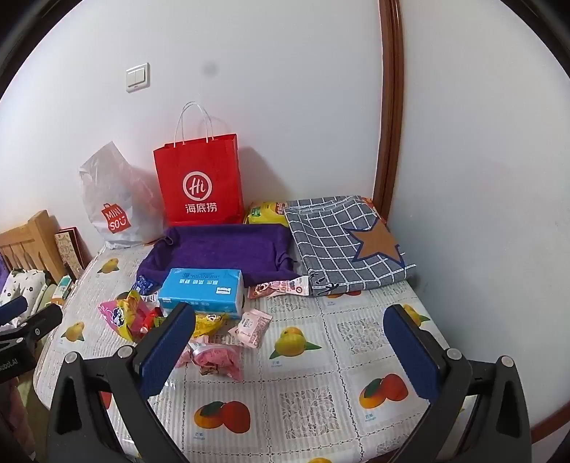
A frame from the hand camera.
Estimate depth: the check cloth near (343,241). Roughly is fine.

roughly 0.57 metres

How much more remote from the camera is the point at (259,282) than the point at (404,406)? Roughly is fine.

roughly 0.23 metres

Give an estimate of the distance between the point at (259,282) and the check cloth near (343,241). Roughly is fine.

roughly 0.25 metres

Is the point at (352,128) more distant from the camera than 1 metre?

no

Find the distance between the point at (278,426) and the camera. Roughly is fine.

roughly 0.22 metres

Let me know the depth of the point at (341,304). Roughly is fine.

roughly 0.42 metres

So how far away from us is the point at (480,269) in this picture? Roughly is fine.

roughly 0.34 metres

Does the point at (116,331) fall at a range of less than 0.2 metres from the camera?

no

